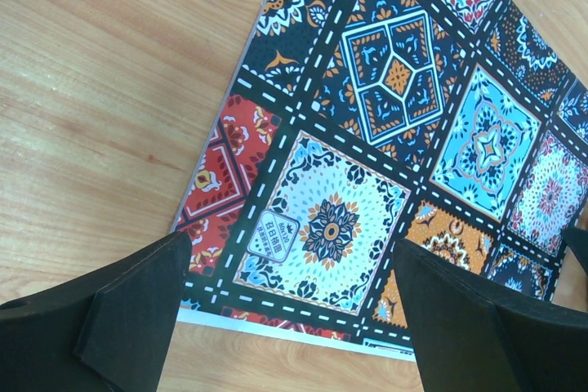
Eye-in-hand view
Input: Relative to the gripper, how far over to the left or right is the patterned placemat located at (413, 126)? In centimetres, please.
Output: Right by 8.9 cm.
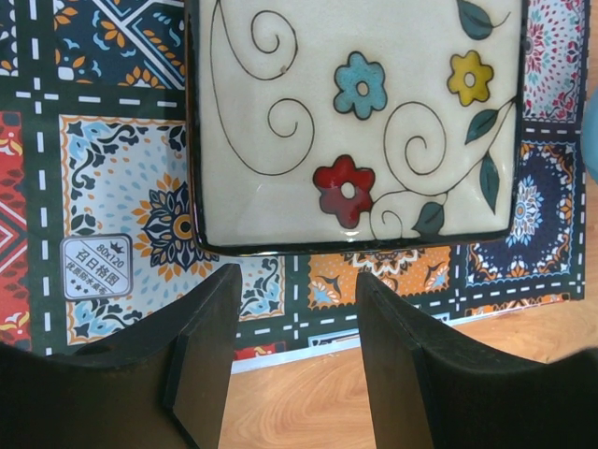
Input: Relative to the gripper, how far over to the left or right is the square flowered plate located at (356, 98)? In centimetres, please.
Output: Right by 3.0 cm.
